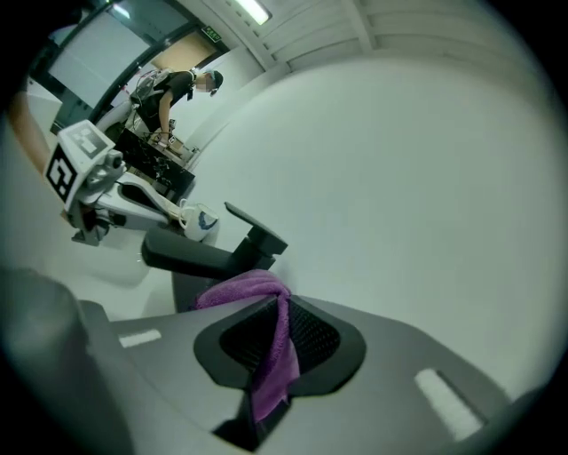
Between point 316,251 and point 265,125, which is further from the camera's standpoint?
point 265,125

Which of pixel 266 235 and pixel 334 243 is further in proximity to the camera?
pixel 334 243

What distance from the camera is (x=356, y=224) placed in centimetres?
17.9

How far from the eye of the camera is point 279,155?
356 millimetres

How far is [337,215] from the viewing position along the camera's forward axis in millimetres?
199

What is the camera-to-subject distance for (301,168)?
0.287 m

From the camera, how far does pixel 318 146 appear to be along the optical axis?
29.0 centimetres

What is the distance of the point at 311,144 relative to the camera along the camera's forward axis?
1.006 feet

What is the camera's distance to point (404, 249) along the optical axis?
134 millimetres

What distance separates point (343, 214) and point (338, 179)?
0.072 m

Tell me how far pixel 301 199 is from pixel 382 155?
17.7 cm

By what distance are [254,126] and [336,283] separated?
81.2 cm

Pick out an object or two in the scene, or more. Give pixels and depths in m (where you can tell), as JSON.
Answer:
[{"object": "faucet", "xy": [214, 253], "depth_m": 0.144}, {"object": "cloth", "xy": [282, 360]}]

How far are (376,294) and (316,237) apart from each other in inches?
4.46

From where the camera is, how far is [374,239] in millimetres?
159

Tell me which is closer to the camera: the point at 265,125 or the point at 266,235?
the point at 266,235

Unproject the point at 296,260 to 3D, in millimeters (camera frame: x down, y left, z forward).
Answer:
(52, -19, 203)

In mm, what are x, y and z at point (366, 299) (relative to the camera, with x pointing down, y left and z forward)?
(87, -98, 135)
